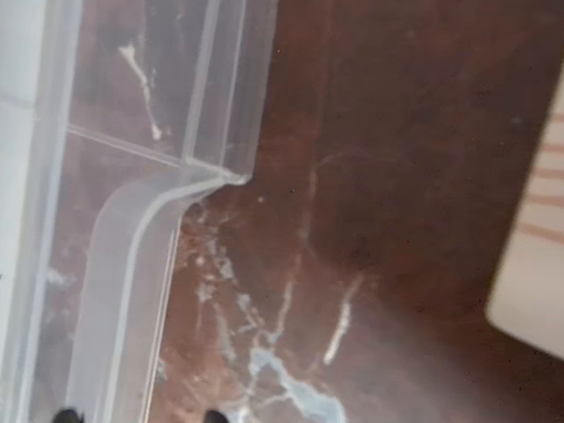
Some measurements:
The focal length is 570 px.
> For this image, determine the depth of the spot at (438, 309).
12.5 cm
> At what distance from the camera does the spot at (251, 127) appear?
13.5 cm
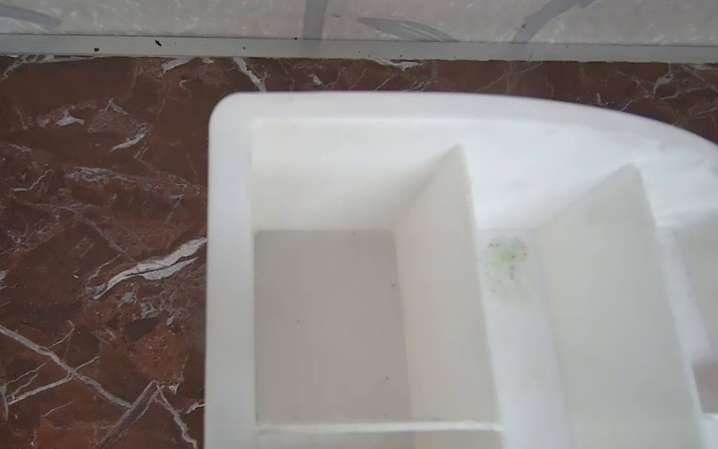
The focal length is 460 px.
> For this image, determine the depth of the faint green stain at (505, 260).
17.9 cm
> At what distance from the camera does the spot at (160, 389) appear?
31.4 cm
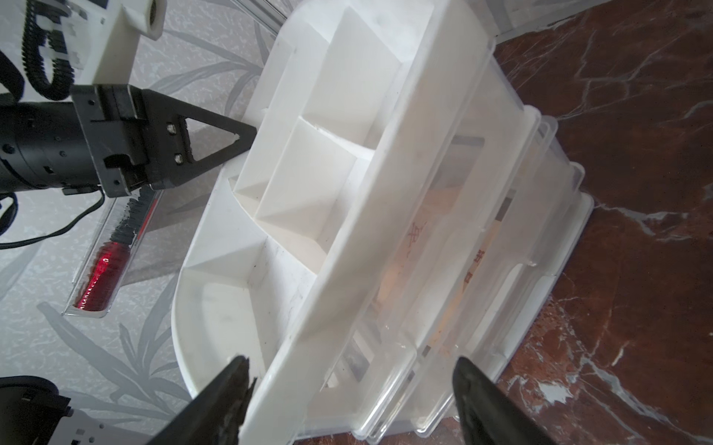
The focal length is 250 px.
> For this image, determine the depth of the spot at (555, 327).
22.0 cm
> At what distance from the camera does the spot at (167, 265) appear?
58.6 cm
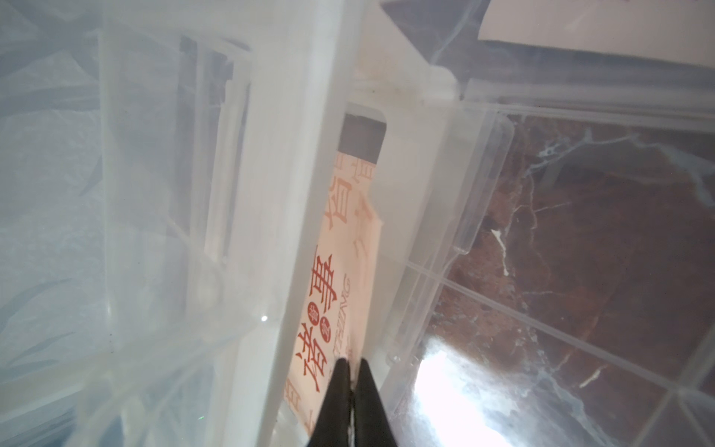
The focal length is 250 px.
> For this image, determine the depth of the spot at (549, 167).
13.5 cm
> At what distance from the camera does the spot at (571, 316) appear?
13.5 cm
